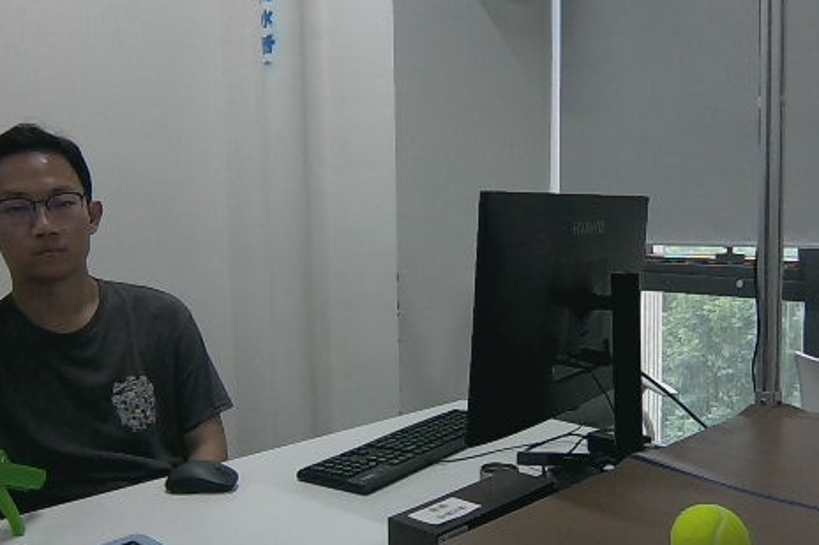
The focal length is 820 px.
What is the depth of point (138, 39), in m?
2.329
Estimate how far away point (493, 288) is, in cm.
100.5
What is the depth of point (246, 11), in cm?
255.3
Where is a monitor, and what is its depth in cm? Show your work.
Location: (556, 327)
Edge pixels: (555, 414), (563, 194)
Size in pixels = √((563 − 555)² + (414 − 194)²) = 220 px
Real size ≈ 31.2 cm
Distance = focal length × real size ÷ size in pixels = 820 × 31.2 ÷ 220 = 116.3 cm
